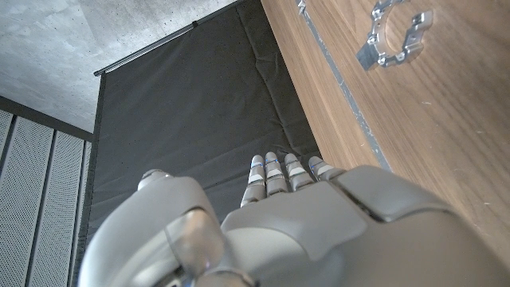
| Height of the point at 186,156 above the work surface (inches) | 16.8 |
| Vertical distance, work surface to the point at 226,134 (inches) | 10.6 |
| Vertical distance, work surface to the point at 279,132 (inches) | 3.7 |
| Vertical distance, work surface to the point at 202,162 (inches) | 14.5 |
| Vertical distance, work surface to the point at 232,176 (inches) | 10.8 |
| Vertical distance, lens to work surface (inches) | 5.7 |
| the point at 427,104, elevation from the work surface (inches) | 0.0 |
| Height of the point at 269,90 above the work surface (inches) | 3.2 |
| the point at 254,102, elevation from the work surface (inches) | 5.8 |
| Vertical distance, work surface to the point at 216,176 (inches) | 12.9 |
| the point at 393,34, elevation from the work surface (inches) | 0.0 |
